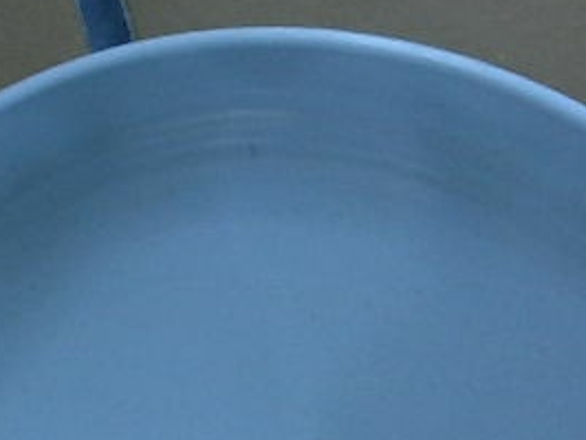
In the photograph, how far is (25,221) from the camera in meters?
0.18

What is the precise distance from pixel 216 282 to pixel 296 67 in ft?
0.14

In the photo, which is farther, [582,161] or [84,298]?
[84,298]

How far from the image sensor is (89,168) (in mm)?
177

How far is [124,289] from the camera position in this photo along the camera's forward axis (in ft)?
0.60

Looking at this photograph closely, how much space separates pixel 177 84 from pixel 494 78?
50 mm

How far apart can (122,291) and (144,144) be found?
0.091ft

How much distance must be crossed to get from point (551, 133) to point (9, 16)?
10.3 cm

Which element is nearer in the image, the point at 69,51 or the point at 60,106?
the point at 60,106

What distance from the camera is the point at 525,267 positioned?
17.5cm

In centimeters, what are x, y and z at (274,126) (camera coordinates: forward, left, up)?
(17.4, 0.3, 1.6)

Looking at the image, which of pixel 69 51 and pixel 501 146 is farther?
pixel 69 51

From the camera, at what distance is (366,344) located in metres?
0.18

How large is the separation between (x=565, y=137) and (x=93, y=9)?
3.54 inches

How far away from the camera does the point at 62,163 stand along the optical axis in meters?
0.17

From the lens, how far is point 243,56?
162mm

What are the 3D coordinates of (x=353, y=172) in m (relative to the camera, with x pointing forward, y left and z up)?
(0.177, -0.010, 0.008)

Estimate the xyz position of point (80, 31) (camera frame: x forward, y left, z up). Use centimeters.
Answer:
(19.2, 4.1, 3.6)

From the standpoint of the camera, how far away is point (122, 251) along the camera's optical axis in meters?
0.18

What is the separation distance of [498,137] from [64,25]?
8.4cm

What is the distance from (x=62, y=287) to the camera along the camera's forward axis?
7.22 inches
